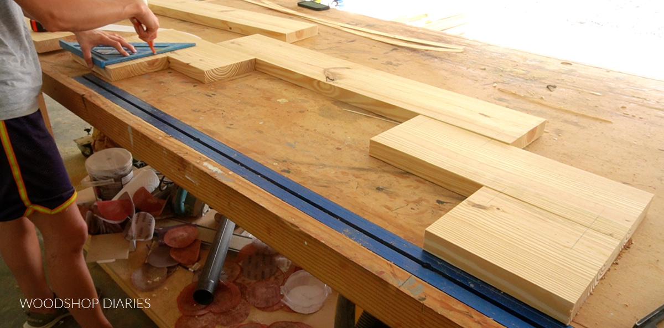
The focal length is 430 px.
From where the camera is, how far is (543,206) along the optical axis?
0.81 meters

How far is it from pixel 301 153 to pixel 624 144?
85 cm

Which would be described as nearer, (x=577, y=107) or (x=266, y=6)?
(x=577, y=107)

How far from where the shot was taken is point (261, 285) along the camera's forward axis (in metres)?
1.91

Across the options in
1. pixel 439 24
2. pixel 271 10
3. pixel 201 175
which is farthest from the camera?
pixel 439 24

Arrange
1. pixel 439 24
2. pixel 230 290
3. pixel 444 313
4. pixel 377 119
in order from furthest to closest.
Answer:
pixel 439 24
pixel 230 290
pixel 377 119
pixel 444 313

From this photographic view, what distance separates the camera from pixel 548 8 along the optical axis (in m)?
6.45

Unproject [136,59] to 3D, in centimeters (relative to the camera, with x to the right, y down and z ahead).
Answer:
(-65, -35, 144)

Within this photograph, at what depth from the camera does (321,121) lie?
1205mm

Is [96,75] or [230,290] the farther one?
[230,290]

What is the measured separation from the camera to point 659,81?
1572mm

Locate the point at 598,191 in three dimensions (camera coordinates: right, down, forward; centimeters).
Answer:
(53, 5, 86)

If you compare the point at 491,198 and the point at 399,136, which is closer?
the point at 491,198

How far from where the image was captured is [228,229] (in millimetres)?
1915

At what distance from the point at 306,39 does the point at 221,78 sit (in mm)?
567

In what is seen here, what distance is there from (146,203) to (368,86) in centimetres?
145

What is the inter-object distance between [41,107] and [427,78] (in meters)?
1.72

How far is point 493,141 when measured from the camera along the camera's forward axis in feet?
3.39

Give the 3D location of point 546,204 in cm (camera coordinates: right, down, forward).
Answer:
(41, 8, 82)

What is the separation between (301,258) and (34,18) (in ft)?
3.05

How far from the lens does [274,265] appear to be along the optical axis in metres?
2.03

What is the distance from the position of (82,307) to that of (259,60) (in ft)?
3.68

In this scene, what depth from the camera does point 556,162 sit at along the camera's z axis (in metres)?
0.96
